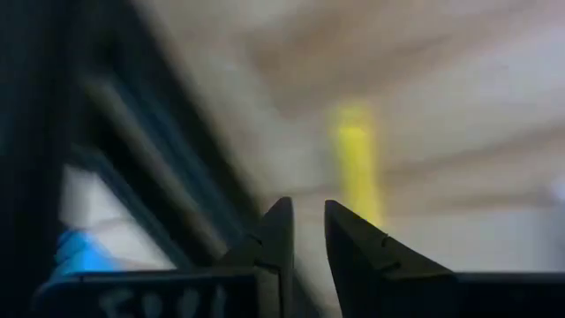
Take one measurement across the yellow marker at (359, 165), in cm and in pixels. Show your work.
Actual size ≈ 1.5 cm
Edges: (339, 169), (376, 162)
Size in pixels = √((376 − 339)² + (169 − 162)²) = 38 px
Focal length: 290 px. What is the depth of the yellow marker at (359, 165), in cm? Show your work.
Distance from the camera = focal length × actual size / size in pixels = 290 × 1.5 / 38 = 11.4 cm
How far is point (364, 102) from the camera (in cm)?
10.1
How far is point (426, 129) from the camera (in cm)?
9.9
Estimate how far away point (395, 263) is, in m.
0.061
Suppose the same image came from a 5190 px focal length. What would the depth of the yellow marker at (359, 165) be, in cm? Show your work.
Distance from the camera = focal length × actual size / size in pixels = 5190 × 1.5 / 38 = 204.9 cm
